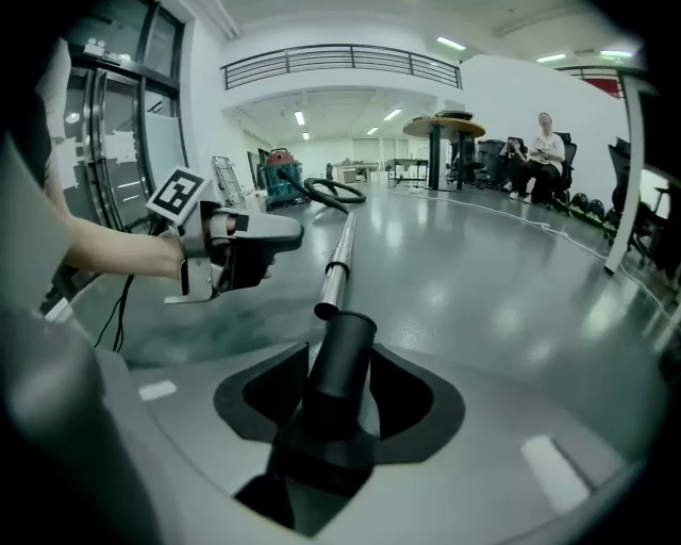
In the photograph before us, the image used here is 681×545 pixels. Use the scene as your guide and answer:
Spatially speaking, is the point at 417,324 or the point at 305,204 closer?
the point at 417,324

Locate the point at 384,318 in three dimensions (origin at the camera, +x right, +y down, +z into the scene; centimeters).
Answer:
(6.7, 8.2, 24.2)

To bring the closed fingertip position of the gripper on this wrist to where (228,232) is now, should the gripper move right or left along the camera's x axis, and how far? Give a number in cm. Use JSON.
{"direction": "left", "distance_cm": 12.8}

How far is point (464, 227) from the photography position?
21.01 inches

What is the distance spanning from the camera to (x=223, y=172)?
2.585 meters

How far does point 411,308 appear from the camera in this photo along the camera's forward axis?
25.4cm

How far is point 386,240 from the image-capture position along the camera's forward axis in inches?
19.27

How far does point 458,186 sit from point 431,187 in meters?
0.358

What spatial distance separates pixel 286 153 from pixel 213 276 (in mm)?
1217

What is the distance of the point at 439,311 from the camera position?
0.237 m

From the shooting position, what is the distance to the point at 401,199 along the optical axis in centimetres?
103.4

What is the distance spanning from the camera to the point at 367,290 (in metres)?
0.305

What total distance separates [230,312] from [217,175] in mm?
3613

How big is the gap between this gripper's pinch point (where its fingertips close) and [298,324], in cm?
15.9

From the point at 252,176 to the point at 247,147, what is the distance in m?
0.988

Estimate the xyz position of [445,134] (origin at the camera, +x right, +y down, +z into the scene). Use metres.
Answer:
(1.247, -1.592, 1.410)

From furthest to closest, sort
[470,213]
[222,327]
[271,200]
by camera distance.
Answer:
[271,200] → [470,213] → [222,327]

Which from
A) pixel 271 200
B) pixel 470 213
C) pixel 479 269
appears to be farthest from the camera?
pixel 271 200

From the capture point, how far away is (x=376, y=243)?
0.476 meters

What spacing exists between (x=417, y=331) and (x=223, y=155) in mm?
4428

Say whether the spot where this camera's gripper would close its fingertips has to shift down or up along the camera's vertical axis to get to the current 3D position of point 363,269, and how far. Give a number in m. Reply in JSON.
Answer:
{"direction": "up", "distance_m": 0.046}

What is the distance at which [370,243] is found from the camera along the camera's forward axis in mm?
478

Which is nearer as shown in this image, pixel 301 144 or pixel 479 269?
pixel 479 269

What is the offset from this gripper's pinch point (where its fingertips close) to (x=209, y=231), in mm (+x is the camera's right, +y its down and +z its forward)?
(-147, -94, 47)

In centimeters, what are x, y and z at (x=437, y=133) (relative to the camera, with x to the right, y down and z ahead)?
(100.2, -139.0, 124.2)

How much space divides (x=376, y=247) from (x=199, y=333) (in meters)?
0.462

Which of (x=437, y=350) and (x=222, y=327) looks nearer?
(x=437, y=350)
